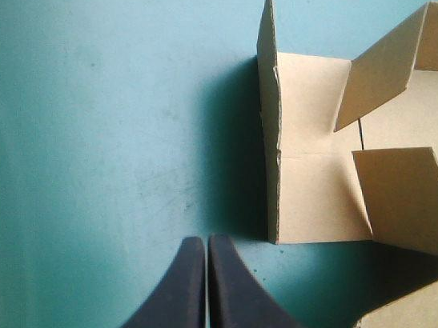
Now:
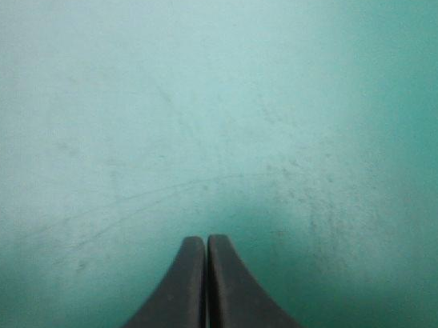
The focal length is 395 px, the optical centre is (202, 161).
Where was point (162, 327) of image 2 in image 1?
on the gripper
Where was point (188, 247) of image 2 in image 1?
on the gripper
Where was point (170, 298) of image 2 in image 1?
on the gripper
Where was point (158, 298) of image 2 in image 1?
on the gripper
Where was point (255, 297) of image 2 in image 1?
on the gripper
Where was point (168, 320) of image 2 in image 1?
on the gripper
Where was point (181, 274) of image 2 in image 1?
on the gripper
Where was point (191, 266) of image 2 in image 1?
on the gripper
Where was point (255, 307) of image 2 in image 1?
on the gripper
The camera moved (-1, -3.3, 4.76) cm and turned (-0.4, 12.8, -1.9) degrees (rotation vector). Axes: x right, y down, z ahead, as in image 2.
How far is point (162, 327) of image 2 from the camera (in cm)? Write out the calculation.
Same point in image 1: it moves with the camera, so can't triangulate
Depth ~ 7.1 cm
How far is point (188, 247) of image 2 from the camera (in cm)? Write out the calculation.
Same point in image 1: it moves with the camera, so can't triangulate
Depth ~ 10.7 cm
